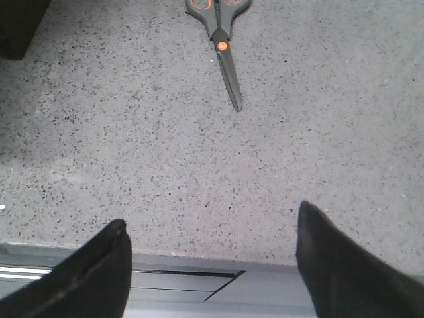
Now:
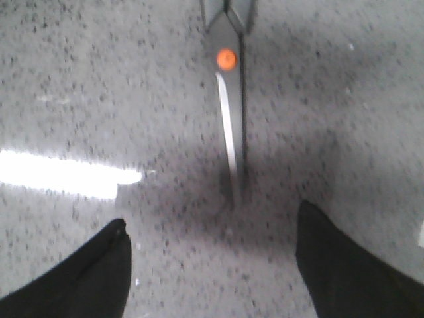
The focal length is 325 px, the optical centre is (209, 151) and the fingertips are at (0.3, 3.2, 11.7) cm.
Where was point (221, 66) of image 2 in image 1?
[219, 49]
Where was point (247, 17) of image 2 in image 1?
[229, 30]
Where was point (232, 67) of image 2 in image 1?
[225, 49]
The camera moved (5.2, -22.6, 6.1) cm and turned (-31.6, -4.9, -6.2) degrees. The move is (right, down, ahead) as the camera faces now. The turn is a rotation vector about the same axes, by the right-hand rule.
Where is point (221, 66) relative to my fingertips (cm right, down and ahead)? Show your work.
Same point in image 1: (219, 49)
Lens distortion: small
Without the rotation = (219, 49) rotated by (31.6, 4.9, 6.2) degrees = (288, -221)
Parallax in y = -221 − 66 = -287 px
Pixels from centre = -221 − 151 = -372 px
Depth = (focal length × move down − pixels from centre × move ahead) / parallax = (325 × (-22.6) − (-372) × 6.1) / (-287) = (-7345 − (-2269.2)) / (-287) = -5075.8 / (-287) = 17.7 cm
Right of the camera = (x − centre x) × depth / focal length = (221 − 209) × 17.7 / 325 = 0.7 cm
Down from the camera = (y − centre y) × depth / focal length = (66 − 151) × 17.7 / 325 = -4.6 cm
From the fingertips = (right, down, depth) − fingertips = (0.7, -4.6, 17.7) − (0.3, 3.2, 11.7) = (0.4, -7.8, 6.0) cm
Between the fingers? no
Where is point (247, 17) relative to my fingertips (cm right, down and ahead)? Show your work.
Same point in image 1: (229, 30)
Lens distortion: small
Without the rotation = (229, 30) rotated by (31.6, 4.9, 6.2) degrees = (309, -262)
Parallax in y = -262 − 17 = -279 px
Pixels from centre = -262 − 151 = -413 px
Depth = (focal length × move down − pixels from centre × move ahead) / parallax = (325 × (-22.6) − (-413) × 6.1) / (-279) = (-7345 − (-2519.3)) / (-279) = -4825.7 / (-279) = 17.3 cm
Right of the camera = (x − centre x) × depth / focal length = (247 − 209) × 17.3 / 325 = 2.0 cm
Down from the camera = (y − centre y) × depth / focal length = (17 − 151) × 17.3 / 325 = -7.1 cm
From the fingertips = (right, down, depth) − fingertips = (2.0, -7.1, 17.3) − (0.3, 3.2, 11.7) = (1.7, -10.3, 5.6) cm
Between the fingers? no
